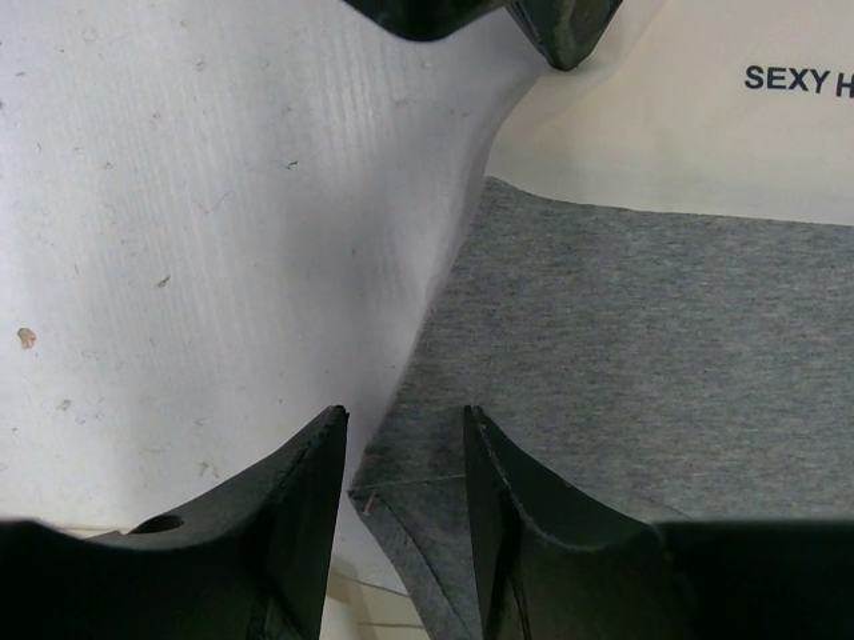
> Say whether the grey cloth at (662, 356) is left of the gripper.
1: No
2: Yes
1
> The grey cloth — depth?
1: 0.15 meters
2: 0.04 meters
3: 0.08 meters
1
